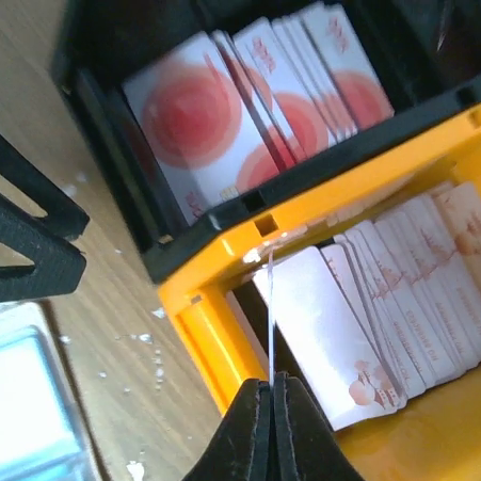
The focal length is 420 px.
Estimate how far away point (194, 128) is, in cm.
21.4
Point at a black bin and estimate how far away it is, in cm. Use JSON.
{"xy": [111, 37], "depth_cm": 19.1}
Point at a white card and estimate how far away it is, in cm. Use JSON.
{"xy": [336, 357], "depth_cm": 20.1}
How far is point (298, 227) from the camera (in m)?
0.153
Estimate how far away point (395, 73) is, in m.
0.234
